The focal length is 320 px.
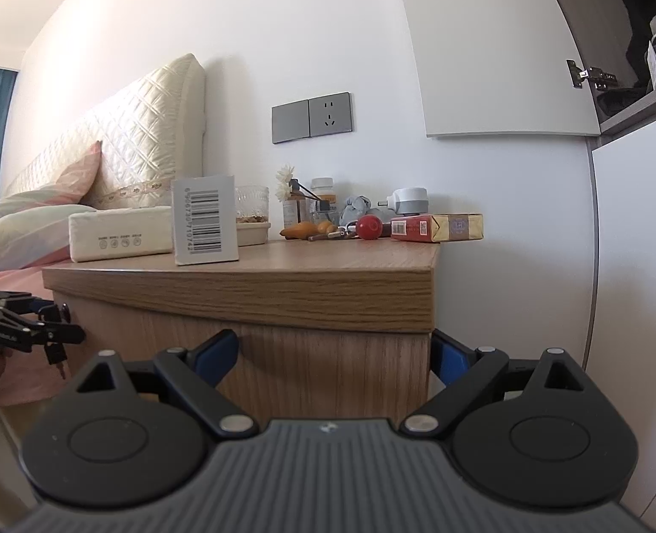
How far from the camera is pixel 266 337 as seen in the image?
0.146 meters

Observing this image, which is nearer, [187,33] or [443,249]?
[443,249]

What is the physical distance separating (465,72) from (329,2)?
0.357 metres

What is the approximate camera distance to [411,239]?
0.868ft

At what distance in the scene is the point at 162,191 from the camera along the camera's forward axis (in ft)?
1.927

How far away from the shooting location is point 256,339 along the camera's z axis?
0.486 feet

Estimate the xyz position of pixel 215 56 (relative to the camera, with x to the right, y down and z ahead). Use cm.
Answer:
(-29.4, -54.0, 64.8)

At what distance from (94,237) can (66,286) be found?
0.092 meters

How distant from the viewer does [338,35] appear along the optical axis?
543mm

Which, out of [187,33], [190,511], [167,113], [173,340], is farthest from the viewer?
[187,33]

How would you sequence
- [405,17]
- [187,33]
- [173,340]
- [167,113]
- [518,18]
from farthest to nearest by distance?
[187,33] > [167,113] > [405,17] > [518,18] > [173,340]

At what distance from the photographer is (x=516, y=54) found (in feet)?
1.344

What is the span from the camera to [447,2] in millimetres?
431

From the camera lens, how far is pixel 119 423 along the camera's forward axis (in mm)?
49

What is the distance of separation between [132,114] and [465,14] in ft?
2.543

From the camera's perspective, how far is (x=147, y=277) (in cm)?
16.6

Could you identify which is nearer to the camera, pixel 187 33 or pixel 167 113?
pixel 167 113

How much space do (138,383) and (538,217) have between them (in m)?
0.600

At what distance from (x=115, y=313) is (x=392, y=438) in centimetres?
22.5

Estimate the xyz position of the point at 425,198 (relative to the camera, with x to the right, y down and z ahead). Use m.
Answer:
(0.159, -0.111, 0.494)

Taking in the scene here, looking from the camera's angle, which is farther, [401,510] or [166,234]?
[166,234]

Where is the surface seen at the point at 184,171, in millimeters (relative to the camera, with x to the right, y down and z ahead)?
(-314, -206, 618)

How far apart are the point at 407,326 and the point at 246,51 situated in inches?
30.36
